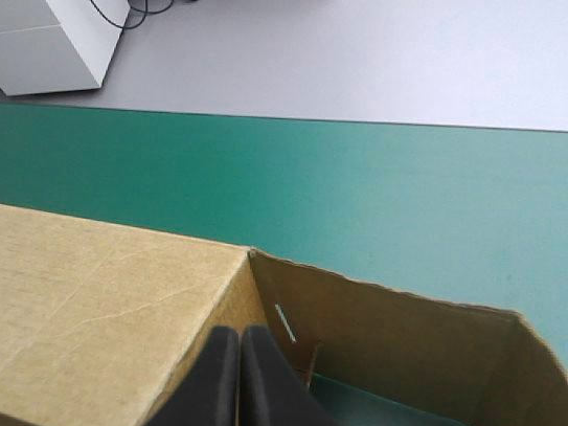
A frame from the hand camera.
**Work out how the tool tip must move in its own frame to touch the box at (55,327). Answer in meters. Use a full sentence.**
Measured from the fingertips in the end effector's frame, the box at (55,327) lies 0.069 m to the left, 0.033 m down and 0.069 m forward.

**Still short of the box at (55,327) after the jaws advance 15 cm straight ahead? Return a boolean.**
false

